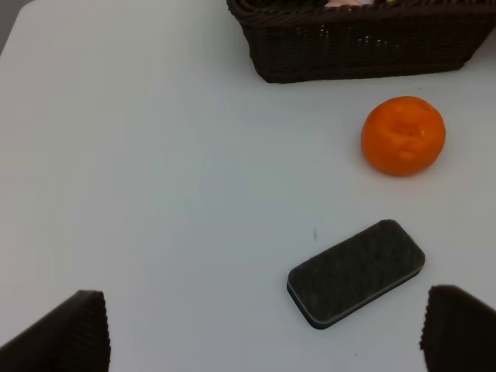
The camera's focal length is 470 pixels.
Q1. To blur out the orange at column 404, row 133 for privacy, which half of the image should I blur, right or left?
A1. right

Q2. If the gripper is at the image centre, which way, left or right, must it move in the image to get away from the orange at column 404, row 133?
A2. left

